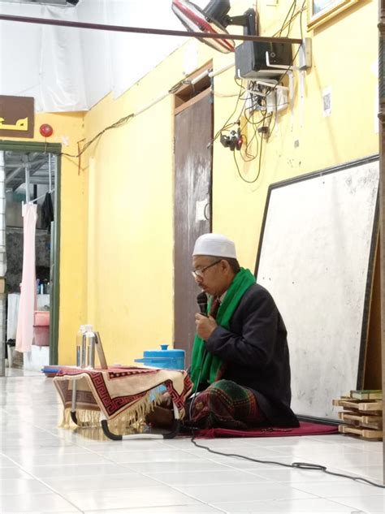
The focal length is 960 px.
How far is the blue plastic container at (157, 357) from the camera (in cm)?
521.1
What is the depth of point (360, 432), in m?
4.562
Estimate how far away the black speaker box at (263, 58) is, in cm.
590.2
